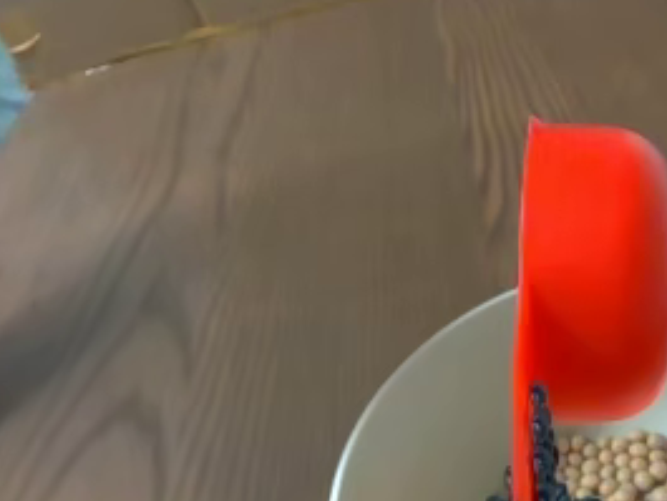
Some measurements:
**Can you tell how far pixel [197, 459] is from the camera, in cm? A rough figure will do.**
42

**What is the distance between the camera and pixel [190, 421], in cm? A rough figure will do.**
44

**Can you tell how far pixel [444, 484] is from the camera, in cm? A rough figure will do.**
27

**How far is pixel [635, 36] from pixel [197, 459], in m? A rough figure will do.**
0.48

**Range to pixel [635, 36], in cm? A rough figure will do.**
64

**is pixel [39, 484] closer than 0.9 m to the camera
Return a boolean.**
True

